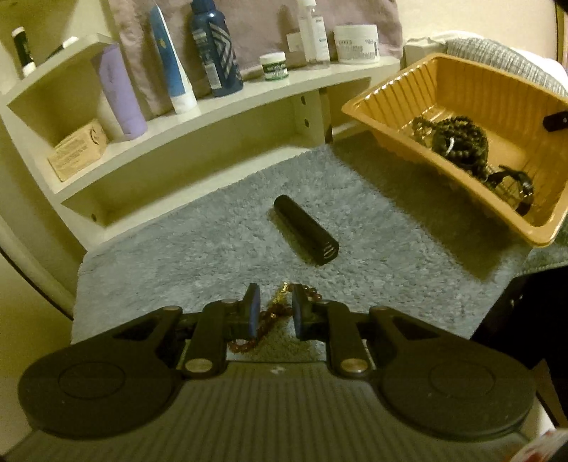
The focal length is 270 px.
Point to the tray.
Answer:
(460, 168)

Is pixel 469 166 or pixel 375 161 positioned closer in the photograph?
pixel 469 166

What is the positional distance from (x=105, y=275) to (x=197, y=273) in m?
0.119

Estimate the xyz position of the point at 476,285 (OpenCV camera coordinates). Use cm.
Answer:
(14.9, 4.5, 15.3)

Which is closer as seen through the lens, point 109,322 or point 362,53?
point 109,322

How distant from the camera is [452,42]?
299mm

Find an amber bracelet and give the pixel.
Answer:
(273, 311)

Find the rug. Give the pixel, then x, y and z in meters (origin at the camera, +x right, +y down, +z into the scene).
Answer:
(373,227), at (0.082, 0.002, 0.215)

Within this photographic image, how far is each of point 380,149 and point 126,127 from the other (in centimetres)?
29.7

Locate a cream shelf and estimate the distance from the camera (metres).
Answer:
[199, 117], 0.243 metres

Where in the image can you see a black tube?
(305, 229)

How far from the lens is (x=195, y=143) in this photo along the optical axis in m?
0.346

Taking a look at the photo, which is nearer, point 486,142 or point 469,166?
point 469,166

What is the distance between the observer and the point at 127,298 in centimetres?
21.1

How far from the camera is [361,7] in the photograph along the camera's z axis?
0.287 m

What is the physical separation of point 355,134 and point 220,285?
0.259m

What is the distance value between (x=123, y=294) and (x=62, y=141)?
19.3cm

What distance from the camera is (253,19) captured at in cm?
25.9

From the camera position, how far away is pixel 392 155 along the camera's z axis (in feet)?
0.939

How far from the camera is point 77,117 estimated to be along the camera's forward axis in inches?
9.74

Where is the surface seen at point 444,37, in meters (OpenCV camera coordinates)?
(0.319, -0.359, 0.331)

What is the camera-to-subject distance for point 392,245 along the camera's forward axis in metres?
0.198
